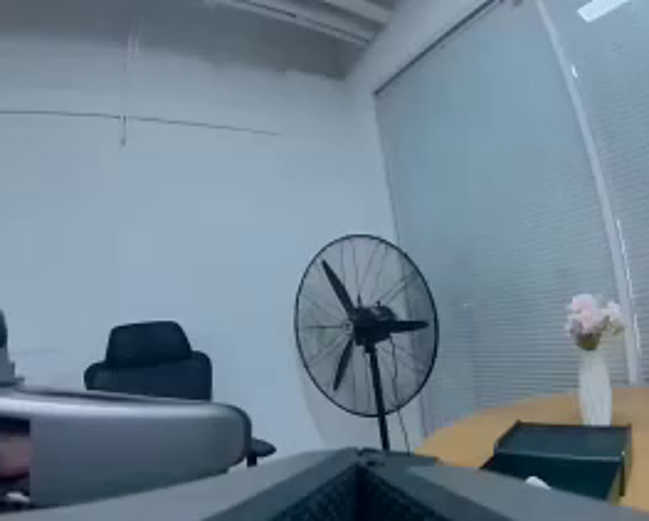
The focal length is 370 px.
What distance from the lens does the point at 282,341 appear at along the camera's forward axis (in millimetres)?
1891

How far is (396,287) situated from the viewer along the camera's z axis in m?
1.681

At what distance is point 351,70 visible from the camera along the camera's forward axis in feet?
7.651

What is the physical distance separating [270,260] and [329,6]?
4.980 ft

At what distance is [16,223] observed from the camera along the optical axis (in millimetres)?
1426

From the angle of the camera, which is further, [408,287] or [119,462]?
[408,287]

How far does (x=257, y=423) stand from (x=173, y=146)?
145.9 centimetres

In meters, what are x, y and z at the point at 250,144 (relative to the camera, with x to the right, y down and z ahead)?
(-0.416, -0.644, 2.010)

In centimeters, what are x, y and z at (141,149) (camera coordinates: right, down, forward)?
(-91.8, -55.4, 174.2)

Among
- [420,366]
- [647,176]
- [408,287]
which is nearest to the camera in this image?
[647,176]

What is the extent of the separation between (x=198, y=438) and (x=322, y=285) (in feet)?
5.382

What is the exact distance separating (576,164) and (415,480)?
1440 mm

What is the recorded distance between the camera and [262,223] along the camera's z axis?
195.9 cm

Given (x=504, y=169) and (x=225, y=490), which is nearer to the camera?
(x=225, y=490)

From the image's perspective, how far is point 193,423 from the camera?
11.2 cm

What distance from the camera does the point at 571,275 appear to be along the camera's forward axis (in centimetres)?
119.0

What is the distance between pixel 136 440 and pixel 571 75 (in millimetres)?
1582

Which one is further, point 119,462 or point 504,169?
point 504,169

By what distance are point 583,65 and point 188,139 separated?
5.976 feet

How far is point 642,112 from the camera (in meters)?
0.919

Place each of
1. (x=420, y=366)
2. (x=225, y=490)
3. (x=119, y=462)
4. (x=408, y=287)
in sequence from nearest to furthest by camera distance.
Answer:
(x=225, y=490) < (x=119, y=462) < (x=420, y=366) < (x=408, y=287)

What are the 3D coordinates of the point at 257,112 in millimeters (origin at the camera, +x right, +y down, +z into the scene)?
(-393, -857, 2069)

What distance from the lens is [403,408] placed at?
1.918 m
